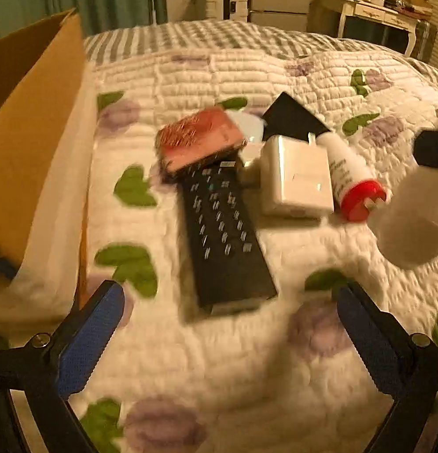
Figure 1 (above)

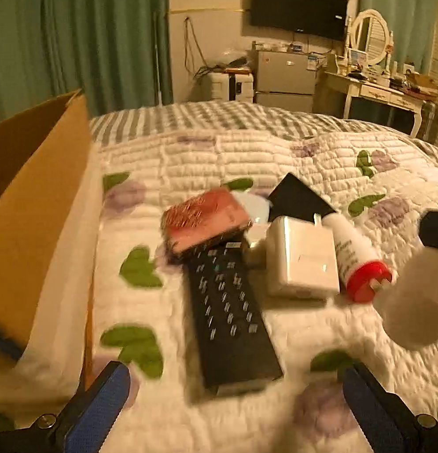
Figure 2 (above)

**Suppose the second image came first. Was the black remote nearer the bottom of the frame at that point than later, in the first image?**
yes

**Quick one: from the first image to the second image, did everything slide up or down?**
down

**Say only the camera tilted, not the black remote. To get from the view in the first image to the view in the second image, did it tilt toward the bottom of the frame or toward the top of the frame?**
toward the top of the frame

